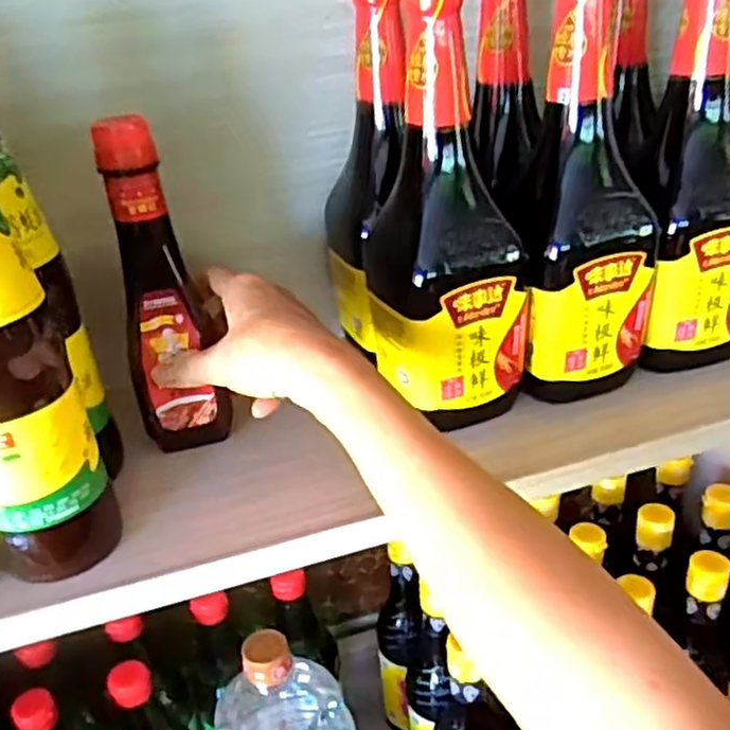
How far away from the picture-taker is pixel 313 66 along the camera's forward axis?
545 mm

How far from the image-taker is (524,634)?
0.299 m

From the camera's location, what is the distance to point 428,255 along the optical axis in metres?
0.436

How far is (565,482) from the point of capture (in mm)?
462

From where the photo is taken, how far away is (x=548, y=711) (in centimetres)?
29.4

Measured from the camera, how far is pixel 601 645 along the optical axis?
0.918 ft

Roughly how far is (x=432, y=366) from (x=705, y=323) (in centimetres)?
19.4

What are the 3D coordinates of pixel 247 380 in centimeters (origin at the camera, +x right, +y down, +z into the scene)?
(-6.2, 0.9, 40.6)

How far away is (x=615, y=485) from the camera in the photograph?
2.388 ft

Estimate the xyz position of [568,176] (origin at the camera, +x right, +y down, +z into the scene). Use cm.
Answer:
(11.9, -11.0, 46.3)

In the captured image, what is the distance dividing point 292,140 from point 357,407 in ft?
0.878

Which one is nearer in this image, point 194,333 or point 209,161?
point 194,333

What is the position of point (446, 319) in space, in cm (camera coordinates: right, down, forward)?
(4.8, -2.6, 45.3)

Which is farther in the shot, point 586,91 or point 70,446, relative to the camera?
point 586,91

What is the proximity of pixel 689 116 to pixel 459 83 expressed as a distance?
0.530ft

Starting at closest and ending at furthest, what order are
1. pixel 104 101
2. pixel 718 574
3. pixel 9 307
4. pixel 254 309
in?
pixel 9 307 < pixel 254 309 < pixel 104 101 < pixel 718 574

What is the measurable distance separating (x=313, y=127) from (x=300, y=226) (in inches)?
2.67

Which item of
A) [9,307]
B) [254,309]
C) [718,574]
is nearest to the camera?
[9,307]

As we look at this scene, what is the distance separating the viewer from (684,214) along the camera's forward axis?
487mm

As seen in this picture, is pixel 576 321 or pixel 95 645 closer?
pixel 576 321

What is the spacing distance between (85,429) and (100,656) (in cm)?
33.1

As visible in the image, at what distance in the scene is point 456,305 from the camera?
445 millimetres

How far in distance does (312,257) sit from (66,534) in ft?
0.897
